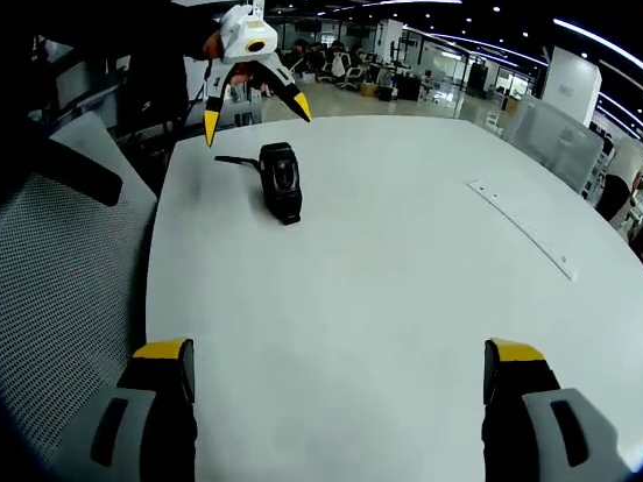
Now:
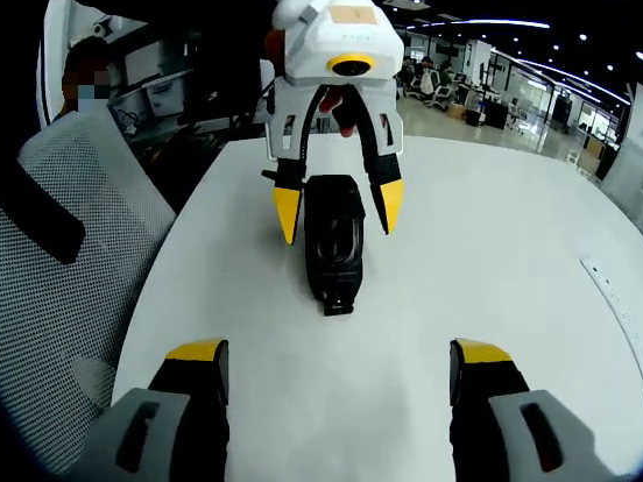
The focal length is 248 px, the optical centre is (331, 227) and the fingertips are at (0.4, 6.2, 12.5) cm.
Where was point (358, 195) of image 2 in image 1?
[292, 151]
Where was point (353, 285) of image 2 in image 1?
[298, 204]
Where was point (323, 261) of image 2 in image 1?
[276, 189]
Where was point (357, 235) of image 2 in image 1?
[295, 172]
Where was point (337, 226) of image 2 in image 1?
[284, 166]
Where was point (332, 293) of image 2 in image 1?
[285, 210]
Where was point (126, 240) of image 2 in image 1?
[124, 218]
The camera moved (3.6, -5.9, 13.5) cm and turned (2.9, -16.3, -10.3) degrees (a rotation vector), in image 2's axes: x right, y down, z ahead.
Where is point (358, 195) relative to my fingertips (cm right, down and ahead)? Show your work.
In image 1: (292, 151)
Lens distortion: too large to triangulate
Estimated depth ≈ 18.7 cm
Right of the camera = (x − centre x) × depth ÷ focal length = (358 − 331) × 18.7 ÷ 248 = 2.0 cm
Down from the camera = (y − centre y) × depth ÷ focal length = (195 − 227) × 18.7 ÷ 248 = -2.4 cm
From the fingertips = (right, down, depth) − fingertips = (2.0, -2.4, 18.7) − (0.4, 6.2, 12.5) = (1.6, -8.6, 6.2) cm
Between the fingers? no
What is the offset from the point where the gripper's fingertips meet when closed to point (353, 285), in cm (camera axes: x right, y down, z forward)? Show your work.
In image 1: (298, 204)
Lens distortion: small
Without the rotation = (298, 204) rotated by (-2.9, 16.3, 10.3) degrees = (372, 217)
Shift in y = 217 − 285 = -68 px
Pixels from centre = 217 − 227 = -10 px
Depth = (focal length × move down − pixels from centre × move ahead) ÷ shift = (248 × (-5.9) − (-10) × 13.5) ÷ (-68) = (-1463.2 − (-135)) ÷ (-68) = -1328.2 ÷ (-68) = 19.5 cm
Right of the camera ≈ 1.7 cm
Down from the camera ≈ 4.7 cm
From the fingertips = (right, down, depth) − fingertips = (1.7, 4.7, 19.5) − (0.4, 6.2, 12.5) = (1.3, -1.5, 7.0) cm
Between the fingers? no
